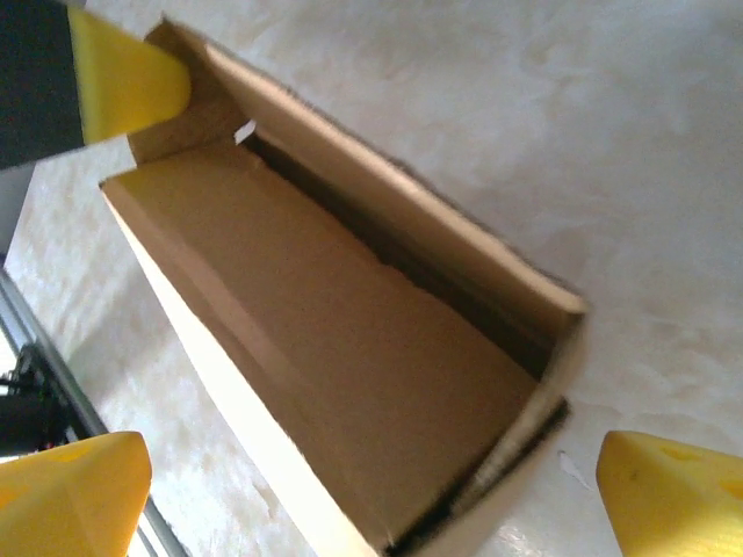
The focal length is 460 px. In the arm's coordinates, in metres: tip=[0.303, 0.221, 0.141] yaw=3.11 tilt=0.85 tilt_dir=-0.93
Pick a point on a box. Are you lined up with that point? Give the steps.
Box: at (380, 351)
Spot straight below the gripper: (374, 455)
Error right in the image ≈ -0.004 m
Error up in the image ≈ 0.022 m
Image right, in the arm's axes = (cos(yaw), sin(yaw)) = (cos(3.11), sin(3.11)) = (-1.000, 0.032)
Image up, in the arm's axes = (-sin(yaw), cos(yaw)) = (-0.032, -1.000)
Move = error right × image right + error up × image up = -0.004 × (-1.000, 0.032) + 0.022 × (-0.032, -1.000) = (0.003, -0.022) m
Target = tip + move = (0.303, 0.221) + (0.003, -0.022) = (0.306, 0.199) m
Length of the move = √(0.003² + (-0.022)²) = 0.022 m
Lined up (within 0.02 m)? 0.022 ≥ 0.02, so no
